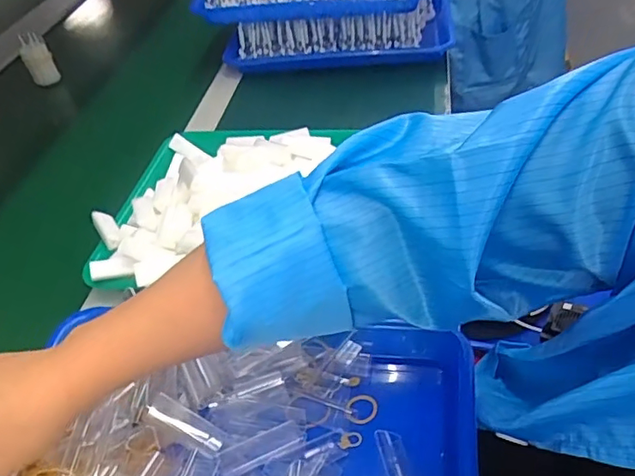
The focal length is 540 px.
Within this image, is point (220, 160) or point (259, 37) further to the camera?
point (259, 37)

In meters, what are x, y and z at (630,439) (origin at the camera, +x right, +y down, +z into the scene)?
(0.140, 0.090, 0.232)

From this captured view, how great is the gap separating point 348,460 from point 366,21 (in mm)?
628

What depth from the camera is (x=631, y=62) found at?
0.235 meters

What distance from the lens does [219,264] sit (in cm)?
28.9

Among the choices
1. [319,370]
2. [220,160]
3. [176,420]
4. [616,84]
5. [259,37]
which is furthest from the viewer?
[259,37]

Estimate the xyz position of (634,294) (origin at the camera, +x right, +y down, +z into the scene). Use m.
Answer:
(0.133, 0.024, 0.222)

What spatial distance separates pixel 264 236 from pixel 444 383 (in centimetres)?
19.5

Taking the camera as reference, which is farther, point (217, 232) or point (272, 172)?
point (272, 172)

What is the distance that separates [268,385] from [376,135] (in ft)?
0.625

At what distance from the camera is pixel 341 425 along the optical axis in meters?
0.372

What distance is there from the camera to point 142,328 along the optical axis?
306 millimetres

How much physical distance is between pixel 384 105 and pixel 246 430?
0.662 m

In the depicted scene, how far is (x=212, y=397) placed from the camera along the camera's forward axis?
1.207 feet

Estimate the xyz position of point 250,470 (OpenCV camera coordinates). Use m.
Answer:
(-0.043, 0.148, 0.337)

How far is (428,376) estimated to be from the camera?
0.398m

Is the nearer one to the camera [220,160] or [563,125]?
[563,125]

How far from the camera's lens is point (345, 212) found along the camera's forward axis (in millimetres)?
289

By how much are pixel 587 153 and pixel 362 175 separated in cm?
10.4

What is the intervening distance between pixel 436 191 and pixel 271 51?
2.147 ft

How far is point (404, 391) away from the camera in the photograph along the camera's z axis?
1.288 ft

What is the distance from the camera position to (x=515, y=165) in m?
0.239

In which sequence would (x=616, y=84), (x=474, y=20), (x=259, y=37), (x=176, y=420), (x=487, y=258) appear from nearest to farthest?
1. (x=616, y=84)
2. (x=487, y=258)
3. (x=176, y=420)
4. (x=259, y=37)
5. (x=474, y=20)
